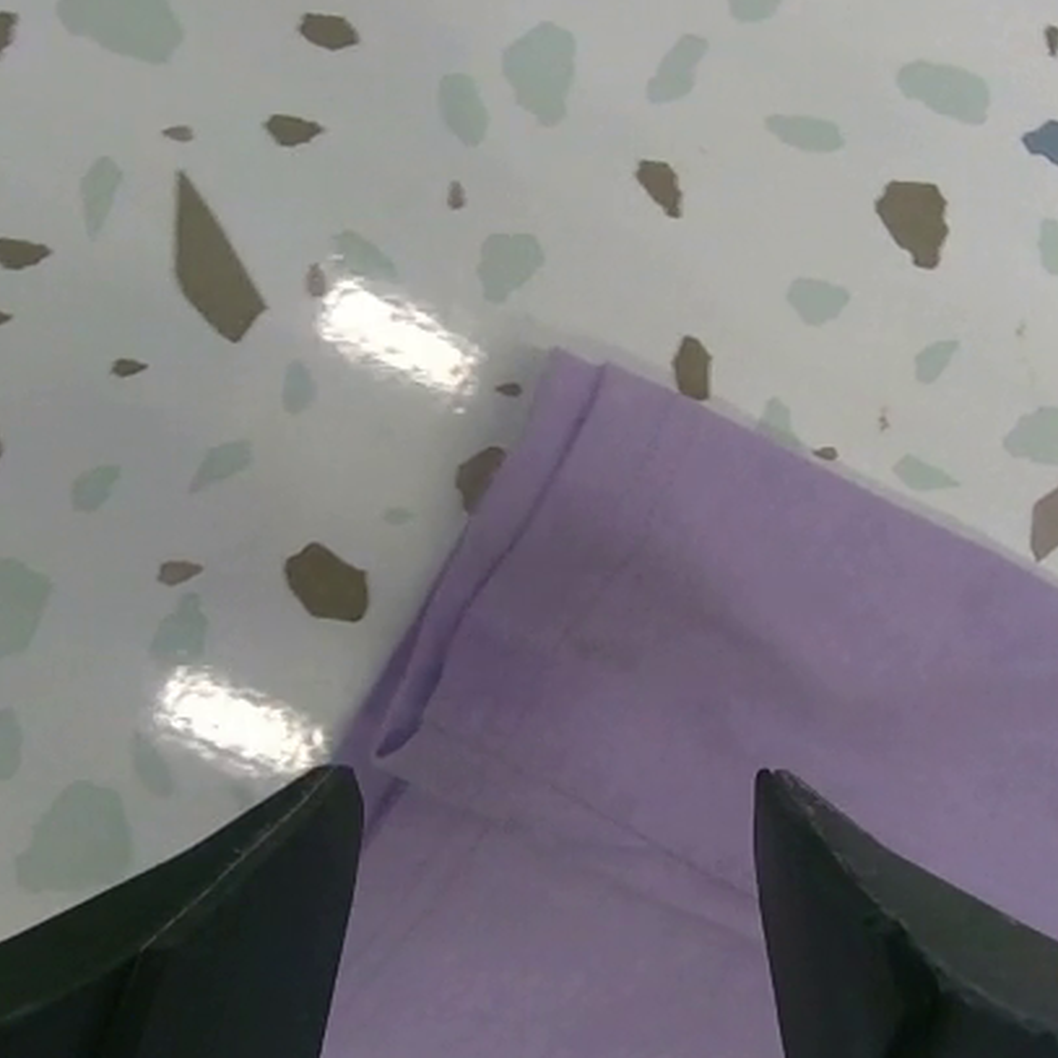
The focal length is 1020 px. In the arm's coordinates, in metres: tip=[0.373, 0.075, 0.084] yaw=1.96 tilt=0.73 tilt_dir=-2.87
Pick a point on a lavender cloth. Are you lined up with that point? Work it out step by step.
Lavender cloth: pixel (671, 612)
Spot straight below the gripper: (530, 693)
Gap right in the image ~ 0.031 m
Gap up in the image ~ 0.018 m
Image right, in the arm's axes = (cos(yaw), sin(yaw)) = (cos(1.96), sin(1.96)) = (-0.379, 0.925)
Image up, in the arm's axes = (-sin(yaw), cos(yaw)) = (-0.925, -0.379)
Move = gap right * image right + gap up * image up = 0.031 * (-0.379, 0.925) + 0.018 * (-0.925, -0.379) = (-0.028, 0.022) m
New position = tip + move = (0.373, 0.075) + (-0.028, 0.022) = (0.345, 0.097) m
Distance to move = sqrt((-0.028)**2 + 0.022**2) = 0.036 m
Lined up (within 0.02 m)? 0.036 >= 0.02, so no
